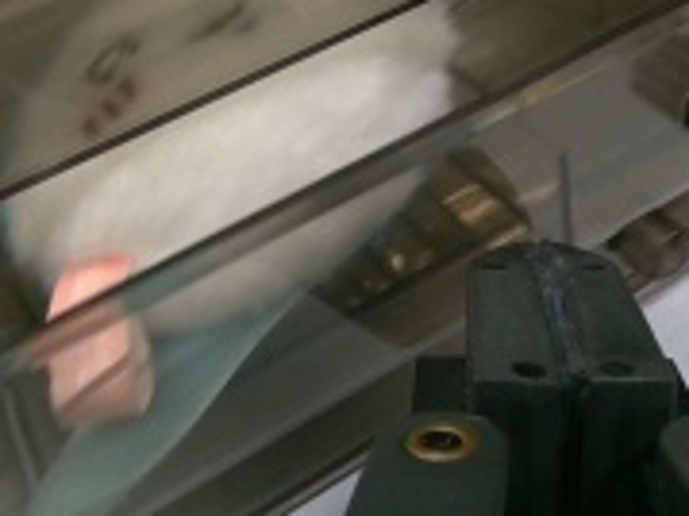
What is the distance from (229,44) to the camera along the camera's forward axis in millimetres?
90

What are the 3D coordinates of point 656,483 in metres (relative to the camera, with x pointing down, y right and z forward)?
(0.020, 0.027, 0.069)

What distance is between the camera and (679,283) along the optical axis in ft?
0.485

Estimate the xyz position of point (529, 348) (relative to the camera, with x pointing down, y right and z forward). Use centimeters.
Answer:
(0.9, 1.8, 8.1)

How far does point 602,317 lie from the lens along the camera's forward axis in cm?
8.5

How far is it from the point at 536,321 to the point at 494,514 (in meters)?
0.030

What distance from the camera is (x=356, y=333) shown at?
0.343 ft

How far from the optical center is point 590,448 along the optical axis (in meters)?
0.075

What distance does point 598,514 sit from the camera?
3.02 inches

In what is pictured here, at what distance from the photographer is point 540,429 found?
76 mm

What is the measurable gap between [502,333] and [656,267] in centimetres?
5.8

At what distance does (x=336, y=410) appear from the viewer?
0.117 metres

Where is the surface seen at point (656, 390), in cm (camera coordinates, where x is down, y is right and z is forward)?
(1.2, 2.9, 7.3)

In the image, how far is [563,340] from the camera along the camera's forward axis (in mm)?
82
